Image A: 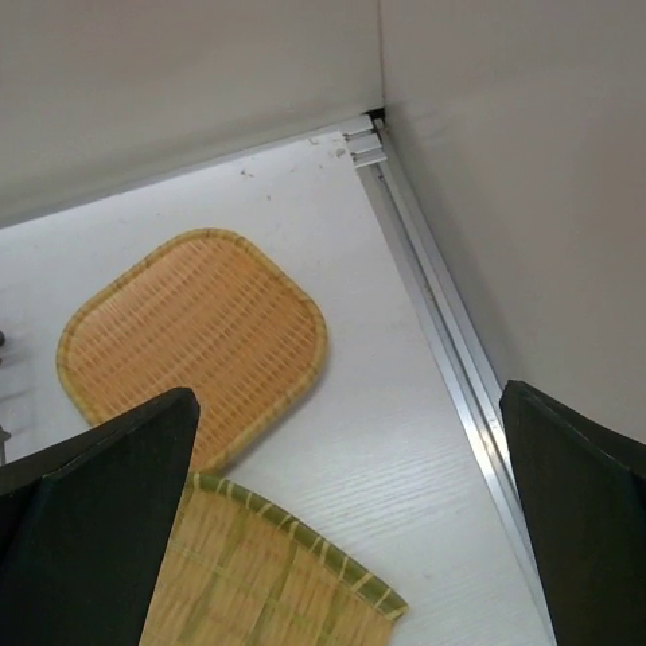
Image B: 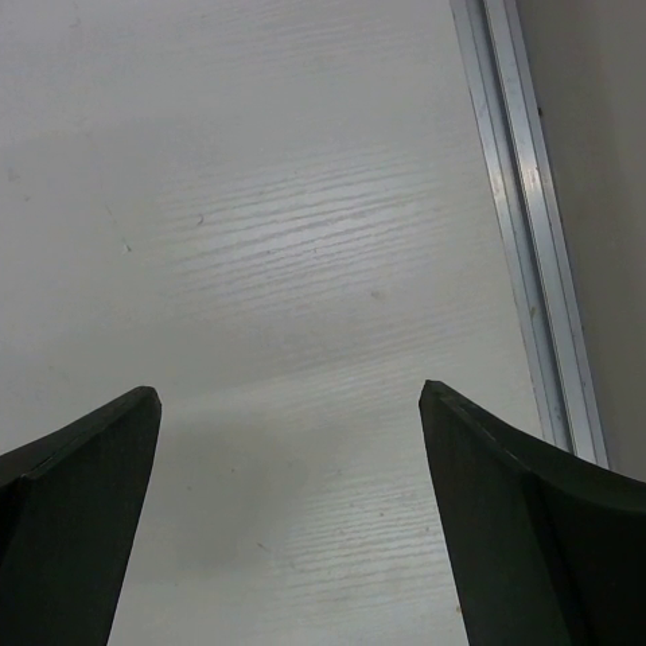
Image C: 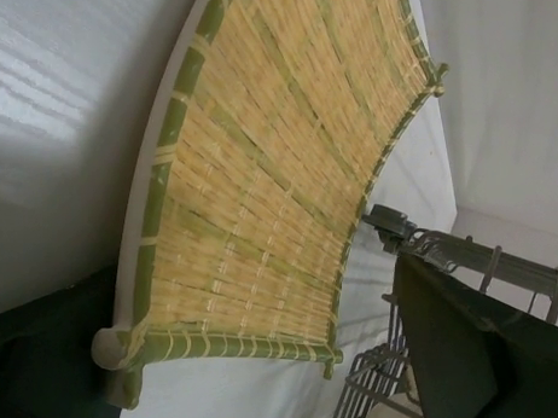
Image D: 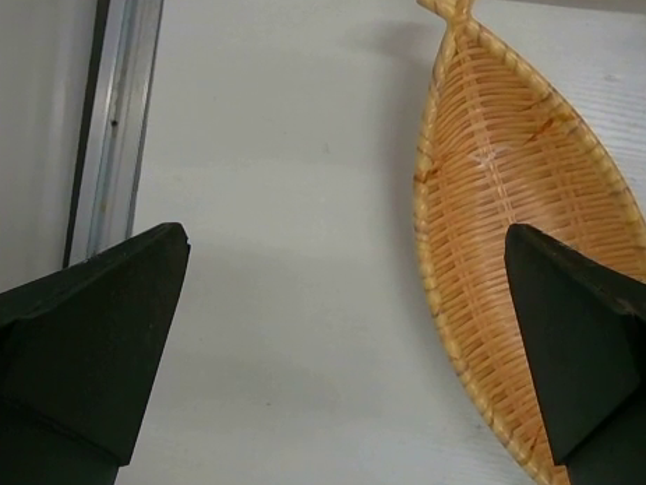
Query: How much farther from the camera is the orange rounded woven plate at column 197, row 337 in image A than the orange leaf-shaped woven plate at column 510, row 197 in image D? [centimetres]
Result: 18.1 centimeters
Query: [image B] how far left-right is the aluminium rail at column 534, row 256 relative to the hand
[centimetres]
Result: 12.3 centimeters right
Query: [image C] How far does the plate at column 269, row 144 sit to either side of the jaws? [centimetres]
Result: 0.4 centimeters left
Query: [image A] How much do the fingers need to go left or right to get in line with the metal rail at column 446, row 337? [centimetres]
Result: 7.6 centimeters right
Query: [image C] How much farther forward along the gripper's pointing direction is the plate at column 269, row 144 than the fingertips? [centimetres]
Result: 5.5 centimeters
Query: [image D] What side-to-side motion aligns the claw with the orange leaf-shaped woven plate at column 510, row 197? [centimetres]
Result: 7.6 centimeters right
